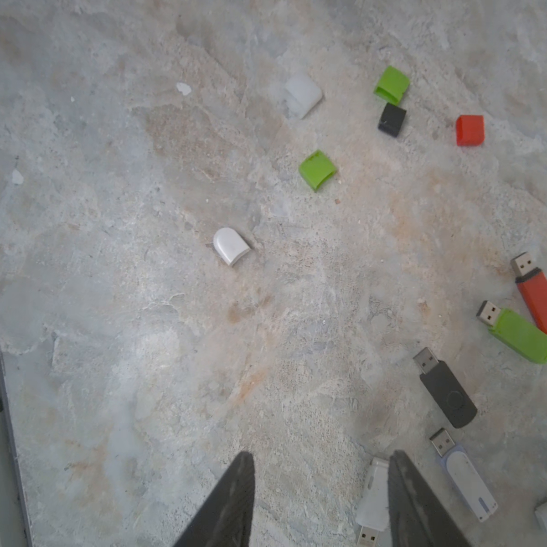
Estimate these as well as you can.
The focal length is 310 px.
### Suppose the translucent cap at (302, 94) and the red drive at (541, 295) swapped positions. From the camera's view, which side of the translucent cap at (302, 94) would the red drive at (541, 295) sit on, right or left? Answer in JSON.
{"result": "left"}

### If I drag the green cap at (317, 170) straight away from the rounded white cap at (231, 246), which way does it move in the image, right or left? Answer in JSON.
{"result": "right"}

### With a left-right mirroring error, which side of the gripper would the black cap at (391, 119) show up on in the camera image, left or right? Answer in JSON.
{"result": "left"}

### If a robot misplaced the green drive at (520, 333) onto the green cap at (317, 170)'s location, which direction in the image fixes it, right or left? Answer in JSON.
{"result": "right"}

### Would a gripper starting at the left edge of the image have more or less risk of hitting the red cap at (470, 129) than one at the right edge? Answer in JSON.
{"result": "less"}

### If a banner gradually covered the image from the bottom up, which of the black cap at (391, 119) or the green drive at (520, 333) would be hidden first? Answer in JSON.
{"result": "the green drive"}

